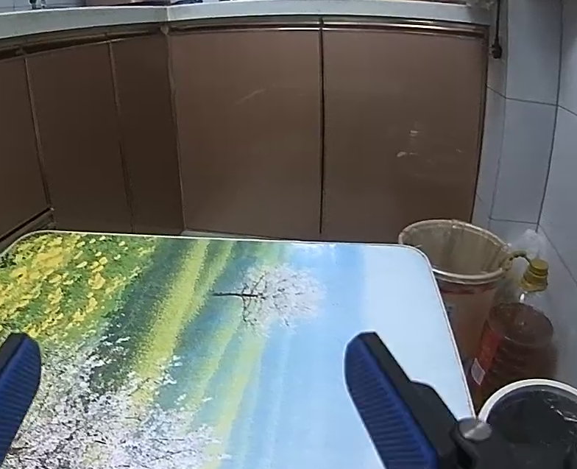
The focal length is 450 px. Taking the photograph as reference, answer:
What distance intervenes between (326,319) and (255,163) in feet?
3.024

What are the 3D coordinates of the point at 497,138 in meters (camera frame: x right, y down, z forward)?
(0.530, -0.227, 1.025)

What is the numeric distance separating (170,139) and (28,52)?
647 mm

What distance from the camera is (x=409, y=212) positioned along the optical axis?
1.294m

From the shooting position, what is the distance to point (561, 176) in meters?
0.902

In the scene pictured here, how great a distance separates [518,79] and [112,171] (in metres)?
0.994

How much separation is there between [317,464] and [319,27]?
3.550 feet

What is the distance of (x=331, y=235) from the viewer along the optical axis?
1377 millimetres

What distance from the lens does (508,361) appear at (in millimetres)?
794

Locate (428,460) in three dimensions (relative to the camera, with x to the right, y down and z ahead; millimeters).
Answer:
(28, 42, 75)

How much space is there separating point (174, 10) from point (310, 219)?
0.736m

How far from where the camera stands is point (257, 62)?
1.187m

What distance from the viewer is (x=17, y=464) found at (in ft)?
0.875

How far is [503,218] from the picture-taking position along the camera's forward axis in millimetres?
1068

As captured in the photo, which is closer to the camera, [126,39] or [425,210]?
[126,39]

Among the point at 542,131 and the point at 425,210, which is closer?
the point at 542,131

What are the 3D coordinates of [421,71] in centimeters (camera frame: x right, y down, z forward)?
(36.9, -42.2, 111.4)

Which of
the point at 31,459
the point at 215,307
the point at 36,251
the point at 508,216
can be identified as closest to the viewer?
the point at 31,459

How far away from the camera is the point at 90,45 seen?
0.848 meters

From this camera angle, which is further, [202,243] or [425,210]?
[425,210]

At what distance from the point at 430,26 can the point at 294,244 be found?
80.6cm

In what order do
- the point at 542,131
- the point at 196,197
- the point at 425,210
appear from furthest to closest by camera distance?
1. the point at 196,197
2. the point at 425,210
3. the point at 542,131

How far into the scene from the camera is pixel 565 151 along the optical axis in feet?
2.883
